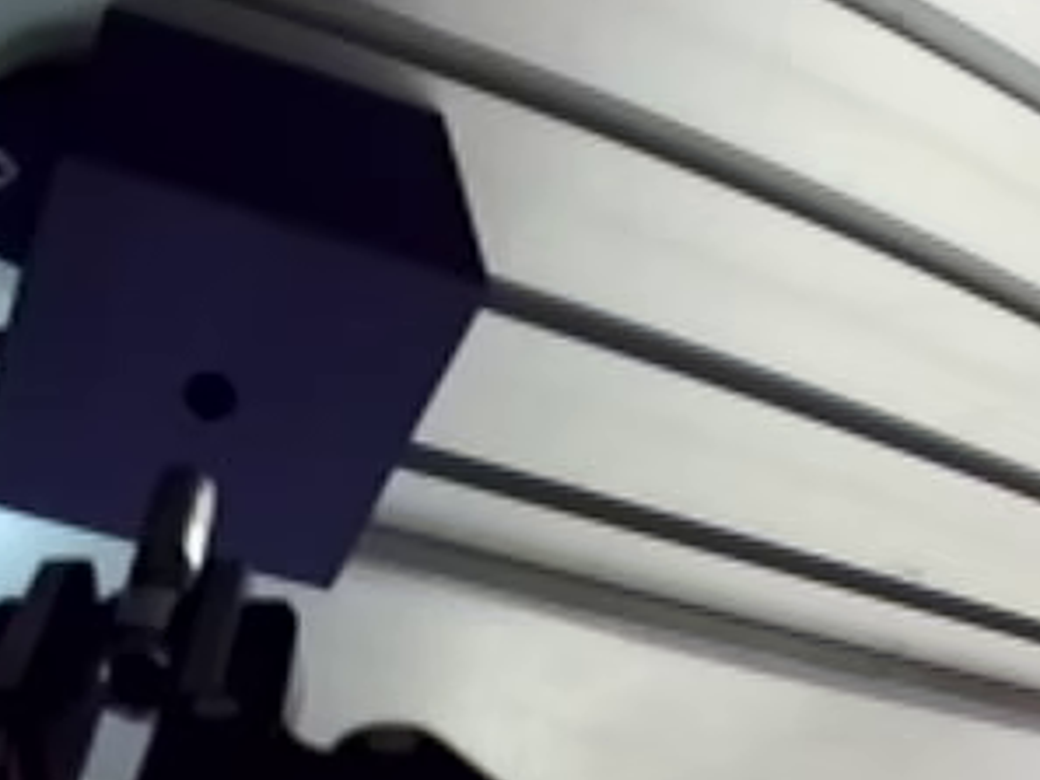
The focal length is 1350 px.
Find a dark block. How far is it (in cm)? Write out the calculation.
Pixel: (257, 278)
Endpoints: (33, 250), (443, 372)
Apparent size = √((443 - 33)² + (372 - 250)²) = 428 px
Physical size ≈ 7.3 cm
Distance from the camera = focal length · physical size / apparent size = 1350 · 7.3 / 428 = 23.0 cm
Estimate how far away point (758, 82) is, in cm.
27.5
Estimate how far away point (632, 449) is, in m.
0.34
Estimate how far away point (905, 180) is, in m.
0.29
